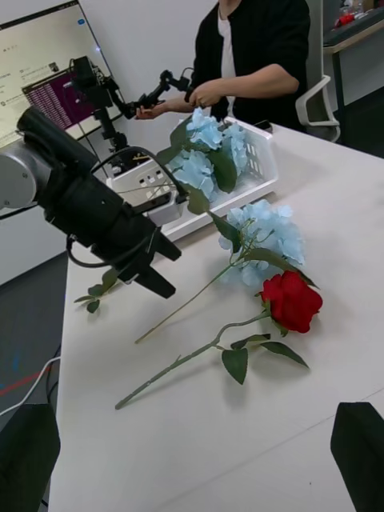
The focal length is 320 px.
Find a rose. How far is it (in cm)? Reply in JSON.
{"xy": [293, 299], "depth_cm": 37.3}
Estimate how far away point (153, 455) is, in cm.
36.6
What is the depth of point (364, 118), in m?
2.48
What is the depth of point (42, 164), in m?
0.36
